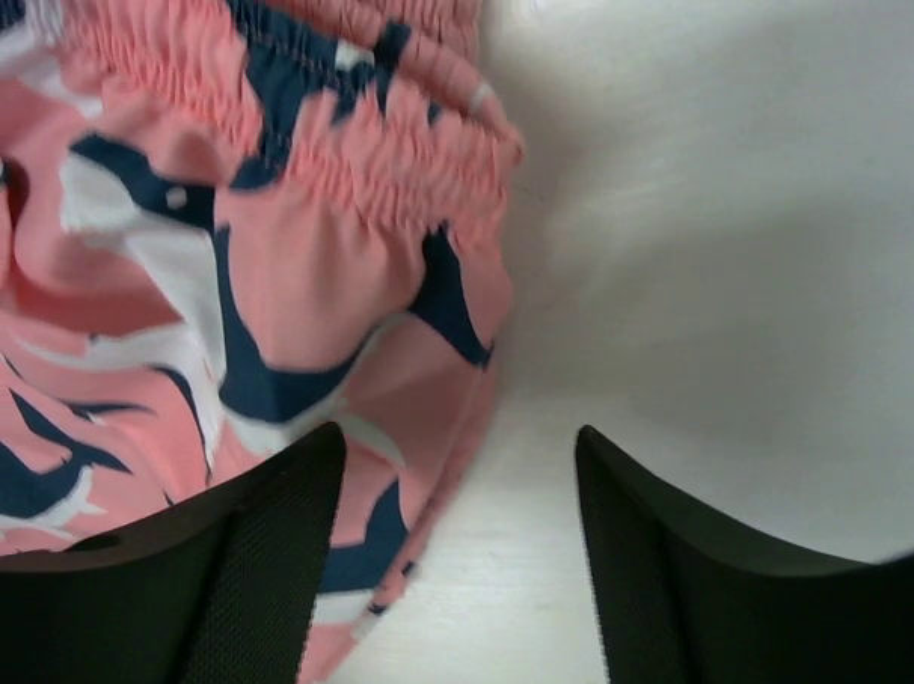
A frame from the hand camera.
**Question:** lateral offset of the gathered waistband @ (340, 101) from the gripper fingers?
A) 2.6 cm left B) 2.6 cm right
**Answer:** A) 2.6 cm left

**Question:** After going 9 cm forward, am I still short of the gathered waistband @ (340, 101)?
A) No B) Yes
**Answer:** A) No

